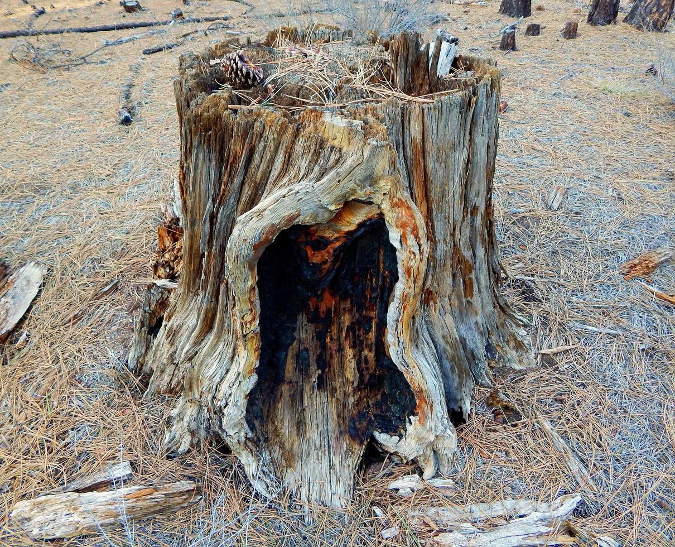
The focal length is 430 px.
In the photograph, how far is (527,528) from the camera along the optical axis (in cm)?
166

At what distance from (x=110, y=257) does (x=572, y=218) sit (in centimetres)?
342

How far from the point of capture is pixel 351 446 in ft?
6.25

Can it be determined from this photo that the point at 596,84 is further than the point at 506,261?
Yes

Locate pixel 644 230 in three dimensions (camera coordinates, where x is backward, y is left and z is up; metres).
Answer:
(-3.15, -2.25, 0.31)

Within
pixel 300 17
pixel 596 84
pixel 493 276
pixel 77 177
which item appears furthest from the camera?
pixel 300 17

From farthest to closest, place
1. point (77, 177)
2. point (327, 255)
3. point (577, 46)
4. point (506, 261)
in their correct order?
1. point (577, 46)
2. point (77, 177)
3. point (506, 261)
4. point (327, 255)

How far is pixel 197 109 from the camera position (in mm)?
1619

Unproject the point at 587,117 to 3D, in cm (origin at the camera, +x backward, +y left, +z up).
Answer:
(-485, -282, 176)

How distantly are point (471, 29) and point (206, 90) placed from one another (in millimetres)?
8174

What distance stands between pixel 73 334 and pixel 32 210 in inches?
65.2

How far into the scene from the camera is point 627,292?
2.71 metres

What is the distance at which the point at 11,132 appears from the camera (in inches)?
190

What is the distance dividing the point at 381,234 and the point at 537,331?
4.47 ft

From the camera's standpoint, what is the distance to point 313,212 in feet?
4.75

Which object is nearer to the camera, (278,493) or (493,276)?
(278,493)

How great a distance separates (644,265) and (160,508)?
10.1 feet

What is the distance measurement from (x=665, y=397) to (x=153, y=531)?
2.42 meters

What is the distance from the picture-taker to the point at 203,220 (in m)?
1.80

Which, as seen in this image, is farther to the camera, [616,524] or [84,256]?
[84,256]

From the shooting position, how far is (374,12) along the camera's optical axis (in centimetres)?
677

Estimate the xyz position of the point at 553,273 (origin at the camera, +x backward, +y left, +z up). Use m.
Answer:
(-2.86, -1.44, 0.00)

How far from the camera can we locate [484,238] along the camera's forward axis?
2109 mm
